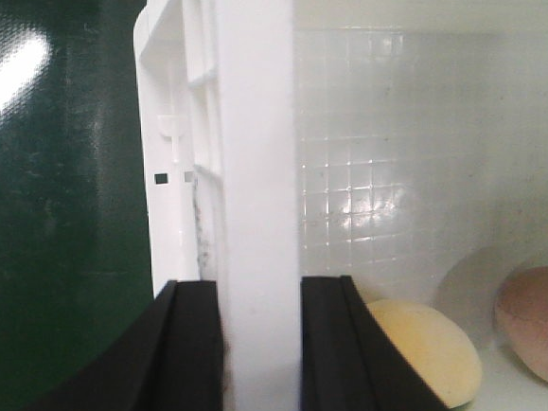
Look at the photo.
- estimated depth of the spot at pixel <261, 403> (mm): 91
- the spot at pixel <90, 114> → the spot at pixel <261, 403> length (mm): 291
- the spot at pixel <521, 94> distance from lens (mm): 392
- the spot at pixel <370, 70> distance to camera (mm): 341
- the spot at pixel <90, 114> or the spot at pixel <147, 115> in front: spot at pixel <147, 115>
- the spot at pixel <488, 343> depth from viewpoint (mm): 398
